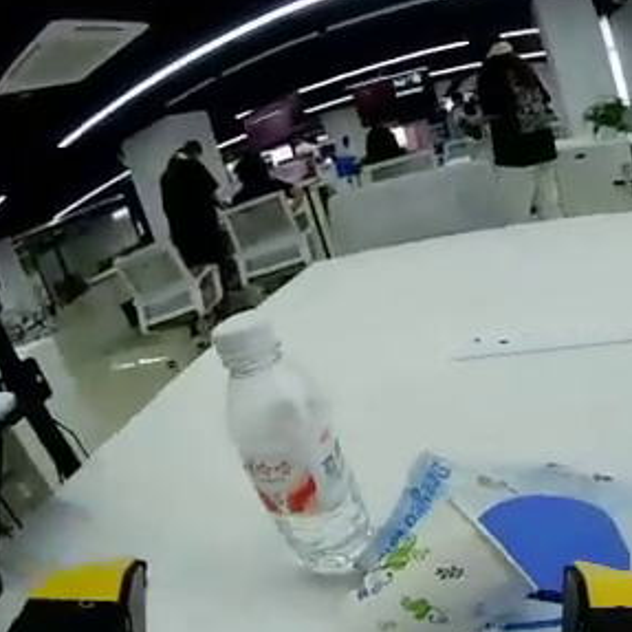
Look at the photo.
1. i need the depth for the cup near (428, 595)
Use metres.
0.188 m.
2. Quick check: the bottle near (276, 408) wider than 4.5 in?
No.
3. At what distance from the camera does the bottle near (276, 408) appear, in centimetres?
24.4 cm.
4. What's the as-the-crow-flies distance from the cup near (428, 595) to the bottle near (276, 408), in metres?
0.123 m.
